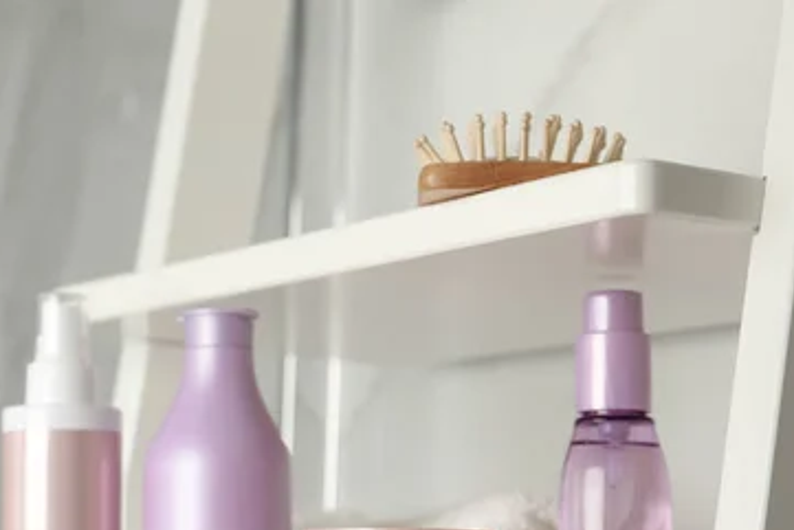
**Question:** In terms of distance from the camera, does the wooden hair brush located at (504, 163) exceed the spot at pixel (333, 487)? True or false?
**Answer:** False.

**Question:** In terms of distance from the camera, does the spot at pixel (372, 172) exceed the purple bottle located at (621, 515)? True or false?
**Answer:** True.

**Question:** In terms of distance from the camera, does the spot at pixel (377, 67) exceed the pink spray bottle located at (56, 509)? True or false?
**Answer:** True.

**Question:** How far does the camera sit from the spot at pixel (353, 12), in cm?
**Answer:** 160.3cm.

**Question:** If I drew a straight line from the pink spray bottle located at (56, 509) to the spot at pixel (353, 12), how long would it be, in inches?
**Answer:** 19.9in.

